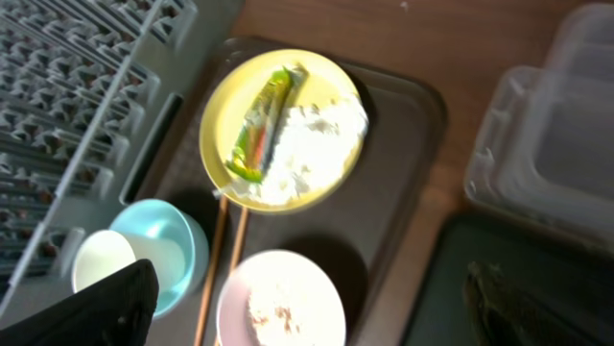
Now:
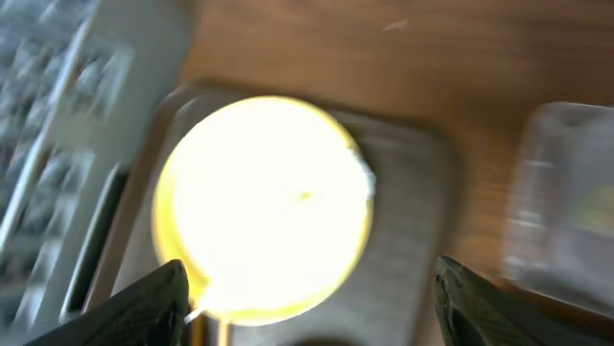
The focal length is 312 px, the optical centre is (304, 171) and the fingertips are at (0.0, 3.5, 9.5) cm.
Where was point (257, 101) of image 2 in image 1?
[289, 50]
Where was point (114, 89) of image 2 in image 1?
[183, 32]
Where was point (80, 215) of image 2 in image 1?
[144, 123]
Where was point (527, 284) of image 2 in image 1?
[478, 201]
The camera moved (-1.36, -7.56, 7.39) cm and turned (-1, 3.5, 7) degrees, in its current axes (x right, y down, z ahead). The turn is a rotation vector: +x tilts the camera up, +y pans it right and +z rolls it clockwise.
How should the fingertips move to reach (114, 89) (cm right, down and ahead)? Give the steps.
Same point in image 1: (183, 32)
Lens distortion: small
With the camera's turn undone = (183, 32) rotated by (1, -3.5, -7) degrees = (142, 39)
Parallax in y = 39 - 89 = -50 px
Pixels from centre = 39 - 171 = -132 px
Depth = (focal length · move down - pixels from centre · move ahead) / parallax = (312 · (-7.56) - (-132) · 7.39) / (-50) = (-2358.72 - (-975.48)) / (-50) = -1383.24 / (-50) = 27.7 cm
Right of the camera = (x - centre x) · depth / focal length = (114 - 304) · 27.7 / 312 = -16.9 cm
Down from the camera = (y - centre y) · depth / focal length = (89 - 171) · 27.7 / 312 = -7.3 cm
Offset = (right, down, depth) - fingertips = (-16.9, -7.3, 27.7) - (0.0, 3.5, 9.5) = (-16.9, -10.8, 18.2) cm
Between the fingers? no
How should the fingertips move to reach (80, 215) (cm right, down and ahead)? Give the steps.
Same point in image 1: (144, 123)
Lens distortion: small
With the camera's turn undone = (144, 123) rotated by (1, -3.5, -7) degrees = (113, 137)
Parallax in y = 137 - 215 = -78 px
Pixels from centre = 137 - 171 = -34 px
Depth = (focal length · move down - pixels from centre · move ahead) / parallax = (312 · (-7.56) - (-34) · 7.39) / (-78) = (-2358.72 - (-251.26)) / (-78) = -2107.46 / (-78) = 27.0 cm
Right of the camera ≈ -19.6 cm
Down from the camera ≈ 3.9 cm
Offset = (right, down, depth) - fingertips = (-19.6, 3.9, 27.0) - (0.0, 3.5, 9.5) = (-19.6, 0.4, 17.5) cm
Between the fingers? no
